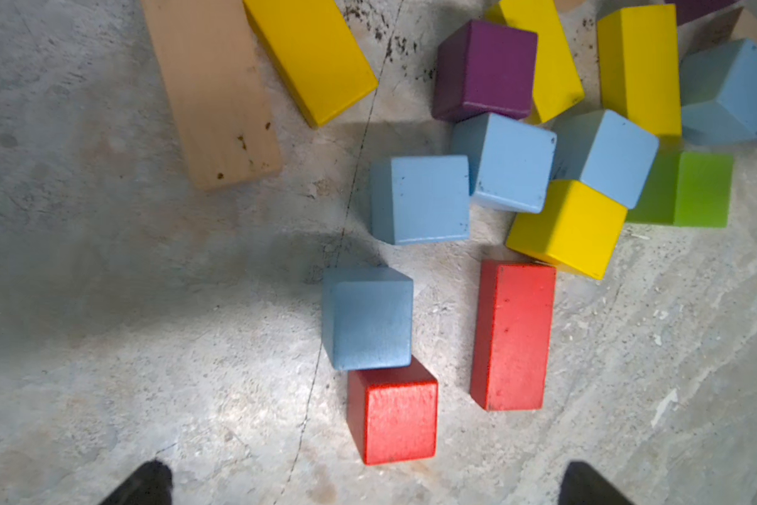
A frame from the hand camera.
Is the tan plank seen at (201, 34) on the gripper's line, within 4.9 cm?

nope

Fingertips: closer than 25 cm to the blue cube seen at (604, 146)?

yep

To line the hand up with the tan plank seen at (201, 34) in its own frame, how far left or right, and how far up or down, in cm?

left: 5.0 cm, up: 8.1 cm

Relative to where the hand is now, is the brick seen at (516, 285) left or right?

right

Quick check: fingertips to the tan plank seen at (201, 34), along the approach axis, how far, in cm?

8.0 cm

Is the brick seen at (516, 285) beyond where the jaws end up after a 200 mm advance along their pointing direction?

nope

